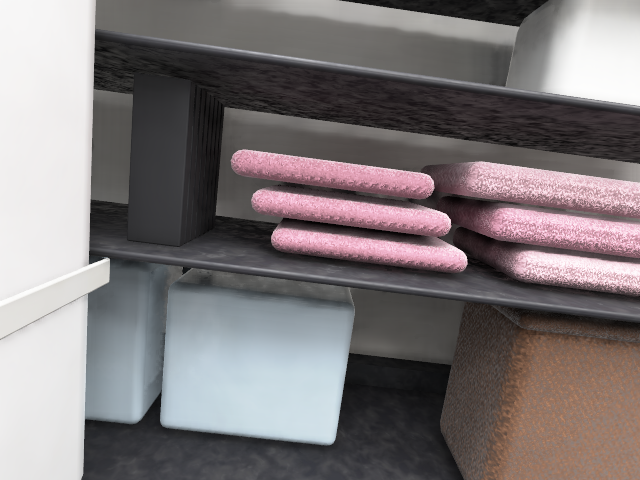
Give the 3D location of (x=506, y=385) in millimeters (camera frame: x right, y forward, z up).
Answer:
(420, 859, -328)

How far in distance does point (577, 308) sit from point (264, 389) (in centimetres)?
76.6

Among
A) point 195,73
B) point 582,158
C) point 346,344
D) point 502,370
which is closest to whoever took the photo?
point 195,73

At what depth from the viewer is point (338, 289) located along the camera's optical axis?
1122mm

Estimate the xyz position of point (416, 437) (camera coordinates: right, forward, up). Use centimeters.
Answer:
(29.8, 117.8, -61.0)

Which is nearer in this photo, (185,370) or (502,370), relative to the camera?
(502,370)

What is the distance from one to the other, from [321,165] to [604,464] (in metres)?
0.93

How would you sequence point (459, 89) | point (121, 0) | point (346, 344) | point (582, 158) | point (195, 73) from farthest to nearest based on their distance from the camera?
point (582, 158), point (121, 0), point (346, 344), point (195, 73), point (459, 89)

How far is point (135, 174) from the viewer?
2.486 feet

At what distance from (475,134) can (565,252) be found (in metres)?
0.45

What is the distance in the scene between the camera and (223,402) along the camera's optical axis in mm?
1043

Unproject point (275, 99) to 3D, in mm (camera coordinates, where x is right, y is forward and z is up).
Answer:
(-116, 994, 366)

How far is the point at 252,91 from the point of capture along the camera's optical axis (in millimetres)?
926

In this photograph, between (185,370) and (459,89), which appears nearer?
(459,89)

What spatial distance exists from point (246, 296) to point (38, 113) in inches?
24.15

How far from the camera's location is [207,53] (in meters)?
0.65

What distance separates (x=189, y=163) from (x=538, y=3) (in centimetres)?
105.3

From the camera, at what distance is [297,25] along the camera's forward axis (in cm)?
129.5

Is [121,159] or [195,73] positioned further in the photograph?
[121,159]

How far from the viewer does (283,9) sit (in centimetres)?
128.6

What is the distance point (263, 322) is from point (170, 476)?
41.9 cm

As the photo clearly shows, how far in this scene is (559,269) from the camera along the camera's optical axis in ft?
2.66

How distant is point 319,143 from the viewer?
136.3 cm
